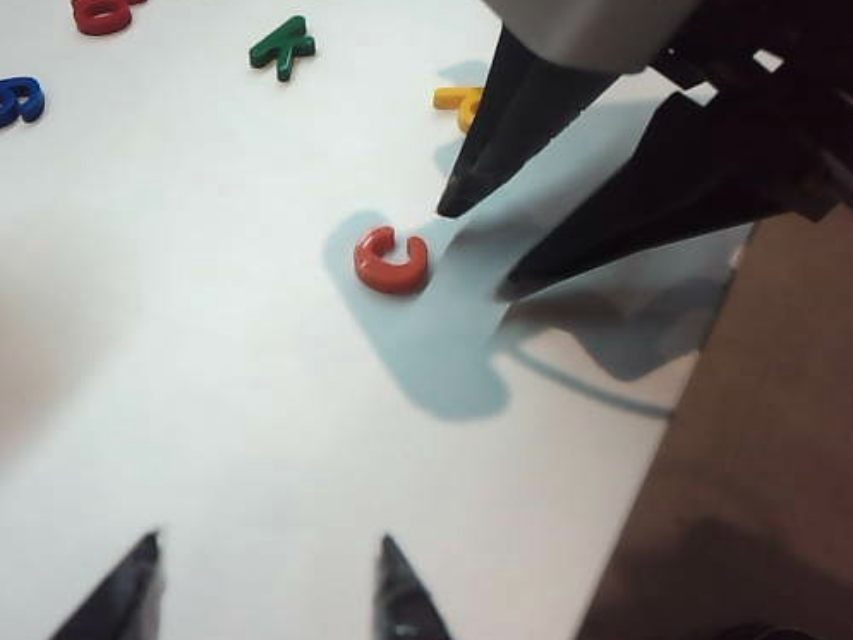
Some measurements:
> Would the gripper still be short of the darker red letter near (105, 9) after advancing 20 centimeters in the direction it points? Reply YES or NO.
YES
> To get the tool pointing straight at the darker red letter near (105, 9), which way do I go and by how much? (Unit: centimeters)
left by 9.6 and up by 0.8
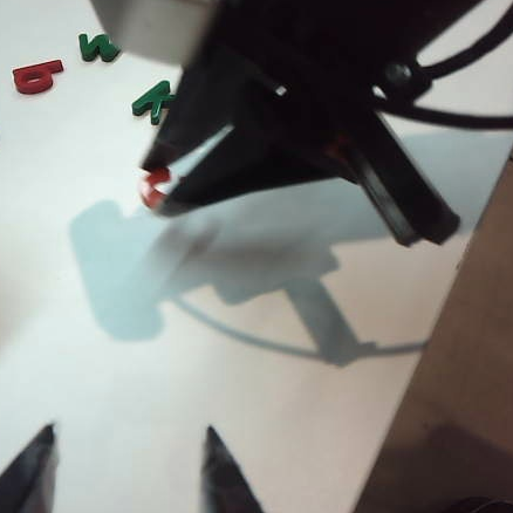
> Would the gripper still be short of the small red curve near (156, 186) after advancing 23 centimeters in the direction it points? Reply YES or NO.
NO
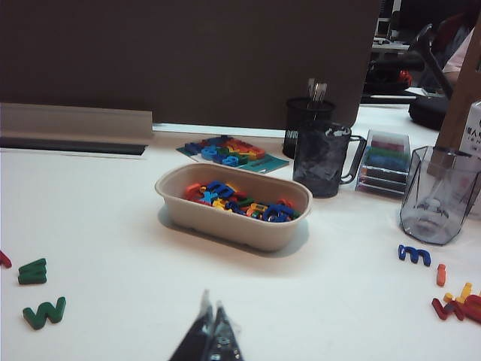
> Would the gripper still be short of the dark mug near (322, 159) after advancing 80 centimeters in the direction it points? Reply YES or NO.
NO
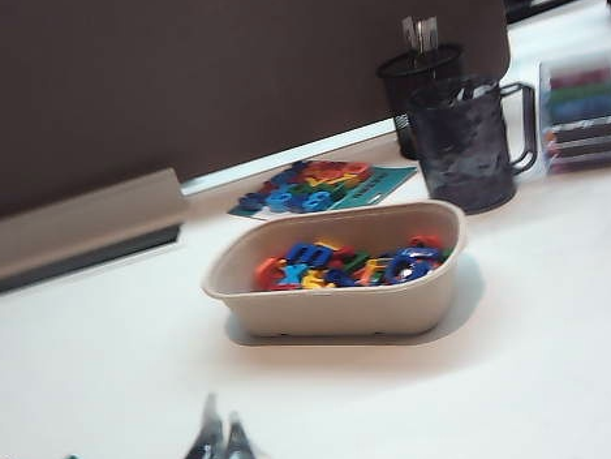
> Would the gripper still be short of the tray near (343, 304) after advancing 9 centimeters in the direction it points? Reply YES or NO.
YES
